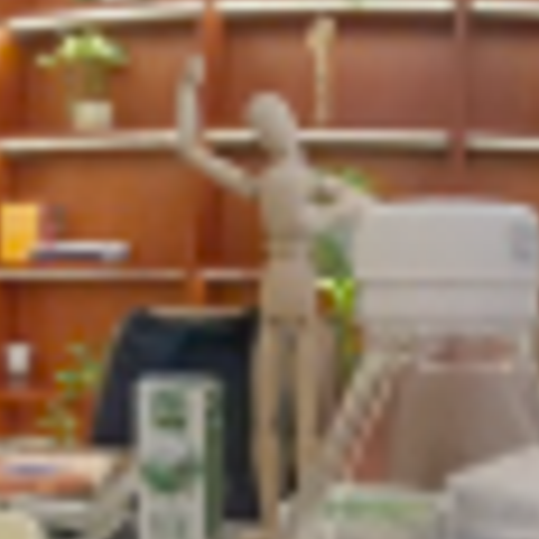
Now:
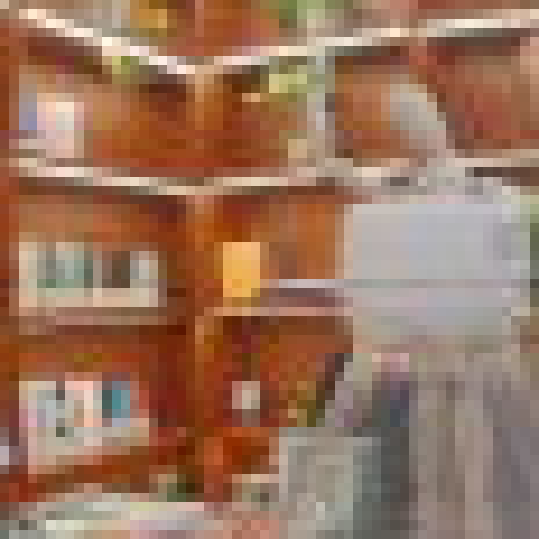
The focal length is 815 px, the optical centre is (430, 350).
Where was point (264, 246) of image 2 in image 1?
[42, 208]
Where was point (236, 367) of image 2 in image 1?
[9, 328]
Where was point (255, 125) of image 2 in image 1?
[43, 87]
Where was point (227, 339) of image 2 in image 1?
[2, 300]
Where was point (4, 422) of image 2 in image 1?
out of view
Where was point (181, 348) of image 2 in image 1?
out of view
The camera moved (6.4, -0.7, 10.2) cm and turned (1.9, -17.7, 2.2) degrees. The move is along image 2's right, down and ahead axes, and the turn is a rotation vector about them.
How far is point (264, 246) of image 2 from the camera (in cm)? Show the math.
In image 1: (42, 208)
Lens distortion: too large to triangulate
Estimated depth ≈ 267.1 cm
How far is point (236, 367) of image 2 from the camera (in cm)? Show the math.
In image 1: (9, 328)
Lens distortion: too large to triangulate
Estimated depth ≈ 287.0 cm
